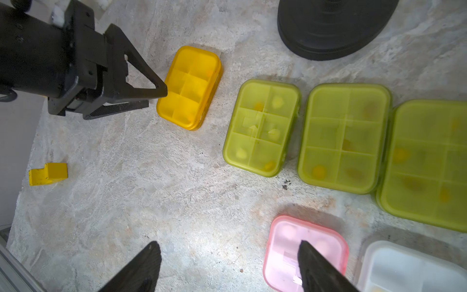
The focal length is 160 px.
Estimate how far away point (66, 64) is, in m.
0.146
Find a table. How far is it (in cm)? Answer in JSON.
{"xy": [151, 189], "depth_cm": 25.3}
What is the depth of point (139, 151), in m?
0.266
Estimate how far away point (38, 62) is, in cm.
13.0
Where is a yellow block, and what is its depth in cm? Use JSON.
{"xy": [48, 174], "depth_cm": 29.4}
